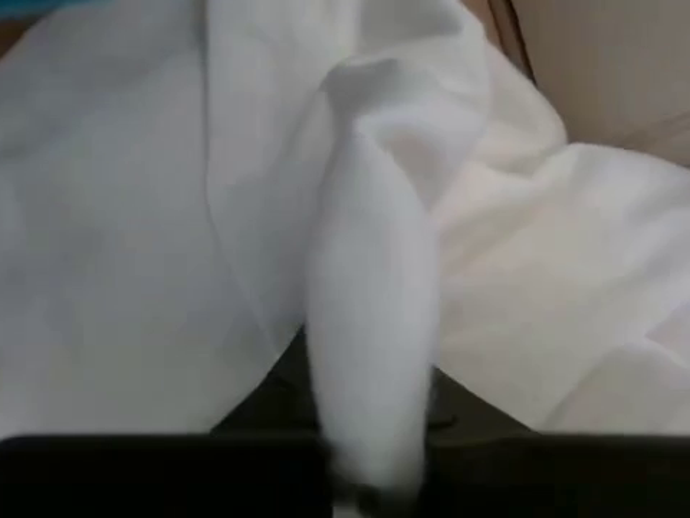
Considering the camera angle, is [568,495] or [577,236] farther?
[577,236]

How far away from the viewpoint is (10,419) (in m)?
0.09

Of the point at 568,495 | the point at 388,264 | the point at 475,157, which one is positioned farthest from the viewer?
the point at 475,157

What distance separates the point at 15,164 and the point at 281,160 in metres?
0.06

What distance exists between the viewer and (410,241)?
8.0 cm

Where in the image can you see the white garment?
[373, 301]

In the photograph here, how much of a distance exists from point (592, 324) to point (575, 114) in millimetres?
65

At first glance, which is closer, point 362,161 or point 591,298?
point 362,161

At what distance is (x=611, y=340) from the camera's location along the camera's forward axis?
113 mm

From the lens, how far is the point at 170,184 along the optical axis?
109 millimetres

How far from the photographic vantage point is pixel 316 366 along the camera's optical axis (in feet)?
0.26

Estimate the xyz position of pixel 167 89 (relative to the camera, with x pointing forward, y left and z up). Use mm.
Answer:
(112, 44, 42)

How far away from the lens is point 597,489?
39 millimetres

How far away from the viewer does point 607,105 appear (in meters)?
0.14

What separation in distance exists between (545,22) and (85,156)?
134 millimetres

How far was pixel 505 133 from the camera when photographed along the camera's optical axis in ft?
0.43

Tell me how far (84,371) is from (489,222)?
9.9cm

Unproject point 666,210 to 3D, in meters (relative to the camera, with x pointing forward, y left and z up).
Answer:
(0.129, -0.083, 0.013)
